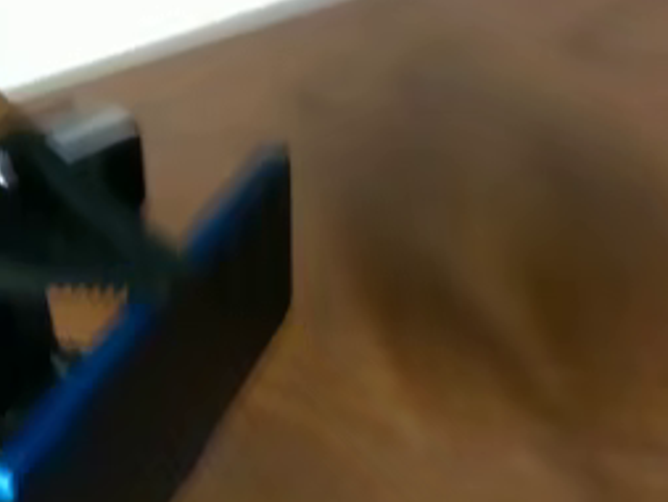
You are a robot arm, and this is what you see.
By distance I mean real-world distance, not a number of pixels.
The spot at pixel column 344, row 268 and the spot at pixel column 122, row 418 sit about 0.310 m from each other.
Of the two, the spot at pixel column 344, row 268 and the spot at pixel column 56, row 75, the farther is the spot at pixel column 56, row 75.
Measured point to point, the spot at pixel column 405, row 72 and the spot at pixel column 212, row 146 are 0.166 m apart.
Along the camera's viewing axis, the spot at pixel column 275, row 265 is 0.299 m out.
Taking depth into account, the spot at pixel column 275, row 265 and the spot at pixel column 473, row 387 are 0.169 m apart.
Comparing the spot at pixel column 122, row 418 with the spot at pixel column 405, row 72, the nearer to the camera is the spot at pixel column 122, row 418.
The spot at pixel column 212, row 146 sits 0.672 m from the camera.
